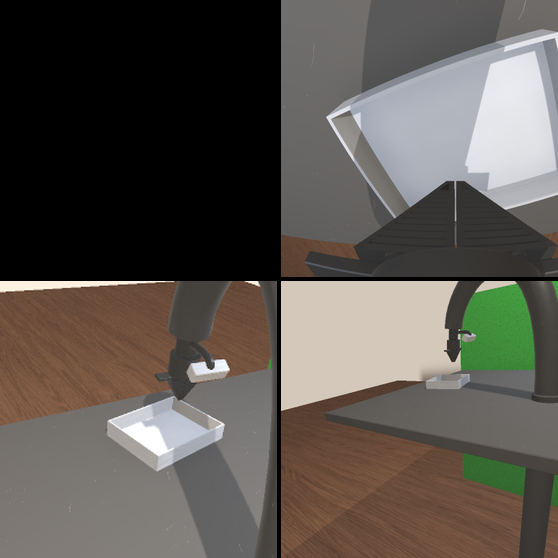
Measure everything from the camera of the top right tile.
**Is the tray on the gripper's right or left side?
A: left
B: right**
B

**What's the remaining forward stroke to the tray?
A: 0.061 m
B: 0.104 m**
B

